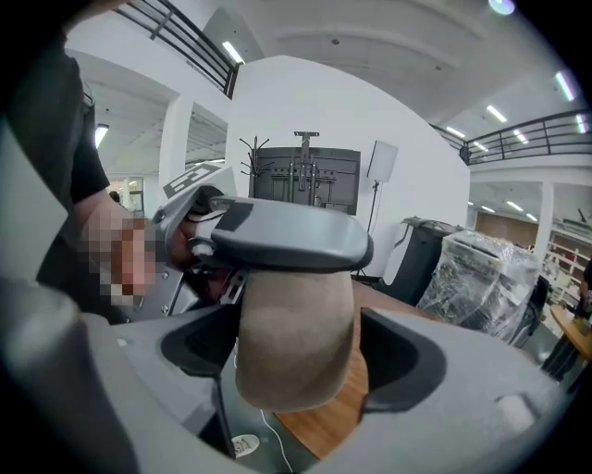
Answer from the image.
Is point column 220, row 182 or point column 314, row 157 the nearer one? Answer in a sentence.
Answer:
Point column 220, row 182 sits closer.
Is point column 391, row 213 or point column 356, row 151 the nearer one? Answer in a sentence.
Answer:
Point column 356, row 151 sits closer.
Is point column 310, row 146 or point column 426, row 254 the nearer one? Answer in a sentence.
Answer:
Point column 426, row 254 sits closer.
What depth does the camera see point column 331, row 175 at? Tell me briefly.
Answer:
About 1.3 meters from the camera.
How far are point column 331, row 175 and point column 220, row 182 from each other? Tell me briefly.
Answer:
Roughly 1.4 meters in a straight line.
